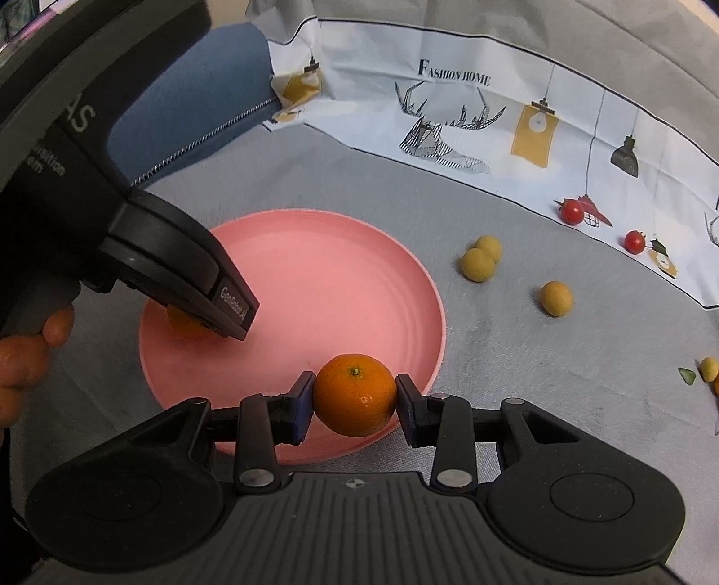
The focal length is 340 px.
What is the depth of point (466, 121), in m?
0.444
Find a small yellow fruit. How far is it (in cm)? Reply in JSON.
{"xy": [555, 297], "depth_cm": 24.7}
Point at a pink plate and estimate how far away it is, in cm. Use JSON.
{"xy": [335, 287], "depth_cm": 24.5}
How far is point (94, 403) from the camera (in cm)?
16.9
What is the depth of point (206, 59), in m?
0.312
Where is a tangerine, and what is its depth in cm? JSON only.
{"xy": [355, 389], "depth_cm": 12.1}
